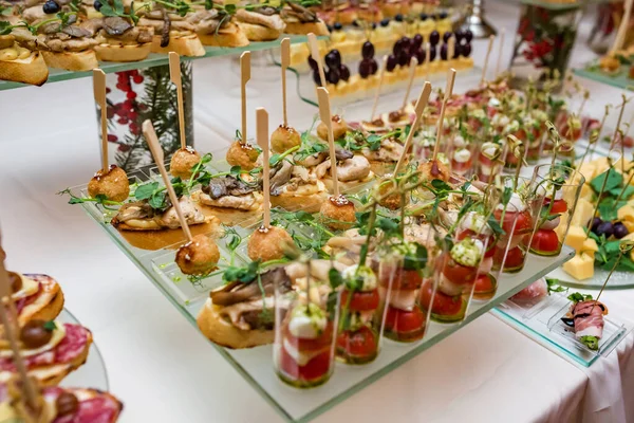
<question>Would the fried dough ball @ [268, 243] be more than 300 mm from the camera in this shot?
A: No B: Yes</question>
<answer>B</answer>
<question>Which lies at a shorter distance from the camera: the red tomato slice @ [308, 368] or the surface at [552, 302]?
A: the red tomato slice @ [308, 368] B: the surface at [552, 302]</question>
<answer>A</answer>
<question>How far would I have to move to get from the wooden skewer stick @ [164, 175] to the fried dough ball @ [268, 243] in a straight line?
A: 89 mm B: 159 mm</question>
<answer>A</answer>
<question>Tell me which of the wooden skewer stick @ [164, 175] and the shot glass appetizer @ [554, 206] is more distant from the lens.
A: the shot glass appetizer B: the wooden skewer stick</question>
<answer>A</answer>
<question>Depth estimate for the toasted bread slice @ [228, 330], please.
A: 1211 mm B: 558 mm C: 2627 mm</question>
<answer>B</answer>
